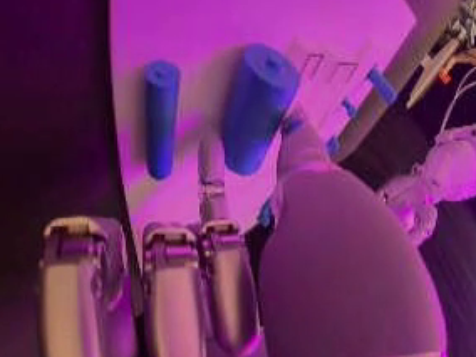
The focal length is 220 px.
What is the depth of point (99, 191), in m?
0.109
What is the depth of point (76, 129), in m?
0.076
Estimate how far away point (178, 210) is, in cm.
18.4
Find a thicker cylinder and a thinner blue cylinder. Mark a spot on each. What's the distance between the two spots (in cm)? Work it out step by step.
Thicker cylinder: at (257, 104), depth ≈ 11.1 cm
Thinner blue cylinder: at (163, 116), depth ≈ 8.4 cm
Gap across the image ≈ 4.0 cm
Depth gap = 11.1 - 8.4 = 2.7 cm
Total distance = sqrt(gap across the image^2 + depth gap^2) = sqrt(4.0^2 + 2.7^2) = 4.8 cm
